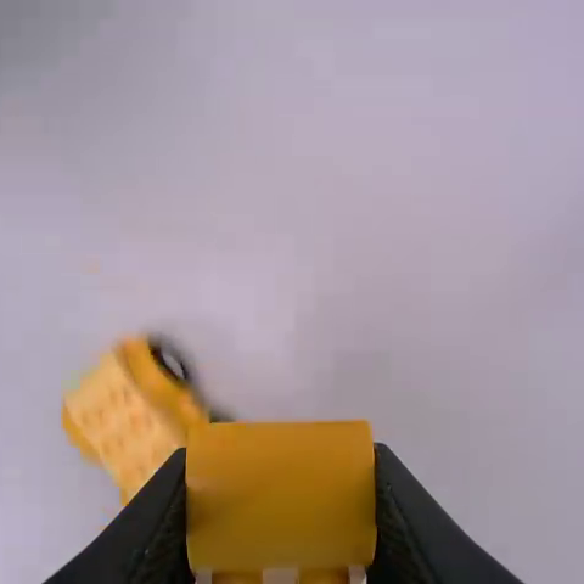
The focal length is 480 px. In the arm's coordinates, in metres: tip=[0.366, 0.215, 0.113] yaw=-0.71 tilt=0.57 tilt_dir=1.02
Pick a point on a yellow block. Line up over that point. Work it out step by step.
Yellow block: at (281, 493)
Spot straight below the gripper: (279, 472)
Error right in the picture ≈ 0.002 m
Error up in the picture ≈ 0.001 m
Picture right, in the arm's axes = (cos(yaw), sin(yaw)) = (cos(-0.71), sin(-0.71)) = (0.758, -0.652)
Picture up, in the arm's axes = (-sin(yaw), cos(yaw)) = (0.652, 0.758)
Move = error right × picture right + error up × picture up = 0.002 × (0.758, -0.652) + 0.001 × (0.652, 0.758) = (0.002, -0.001) m
Goal = tip + move = (0.366, 0.215) + (0.002, -0.001) = (0.368, 0.214) m
Length of the move = √(0.002² + (-0.001)²) = 0.002 m
Lined up already (within 0.02 m)? 0.002 < 0.02, so yes
